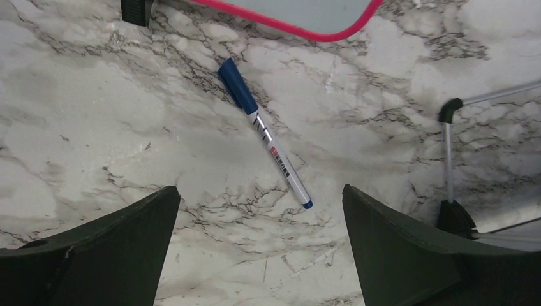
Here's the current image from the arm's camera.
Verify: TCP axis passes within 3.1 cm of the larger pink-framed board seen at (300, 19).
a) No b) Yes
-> a)
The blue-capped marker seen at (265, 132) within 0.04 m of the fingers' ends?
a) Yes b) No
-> b)
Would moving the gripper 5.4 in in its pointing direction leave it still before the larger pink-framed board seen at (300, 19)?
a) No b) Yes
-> a)
